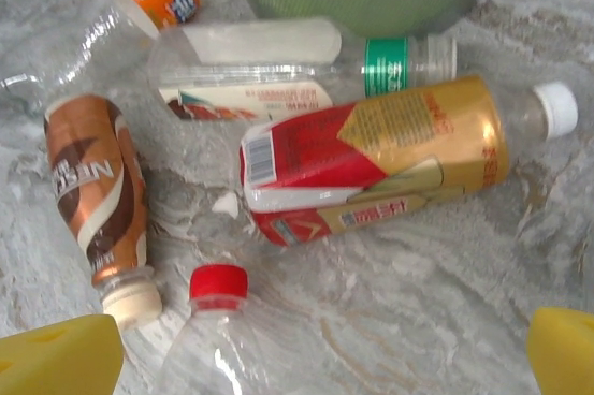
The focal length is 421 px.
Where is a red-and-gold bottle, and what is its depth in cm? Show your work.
Location: (383, 157)
Edge pixels: (244, 192), (577, 111)
Span in the image = √((577 − 244)² + (192 − 111)²) = 343 px
Physical span ≈ 18.0 cm
Distance from the camera = focal length × physical span / span in the image = 421 × 18.0 / 343 = 22.1 cm
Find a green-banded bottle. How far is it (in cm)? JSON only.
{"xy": [297, 60], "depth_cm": 27.3}
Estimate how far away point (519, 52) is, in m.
0.30
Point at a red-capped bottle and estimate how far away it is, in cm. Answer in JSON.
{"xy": [218, 345], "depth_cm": 24.6}
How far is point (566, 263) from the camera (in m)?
0.23
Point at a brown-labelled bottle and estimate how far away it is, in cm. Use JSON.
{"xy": [96, 189], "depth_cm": 26.3}
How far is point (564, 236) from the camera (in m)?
0.23
